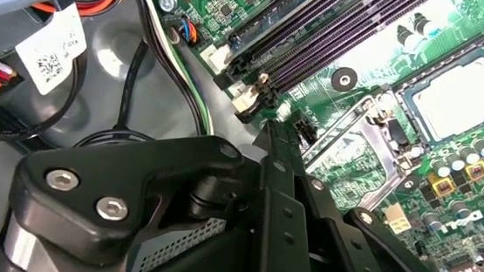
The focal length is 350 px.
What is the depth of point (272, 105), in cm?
15.7
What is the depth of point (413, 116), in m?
0.165
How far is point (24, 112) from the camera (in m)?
0.188
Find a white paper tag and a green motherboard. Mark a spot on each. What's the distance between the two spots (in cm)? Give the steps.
White paper tag: pixel (47, 52), depth ≈ 8.0 cm
Green motherboard: pixel (429, 95), depth ≈ 15.8 cm
Difference across the image ≈ 13.0 cm
Depth difference = 15.8 − 8.0 = 7.8 cm
Total distance = √(difference across the image² + depth difference²) = √(13.0² + 7.8²) = 15.2 cm
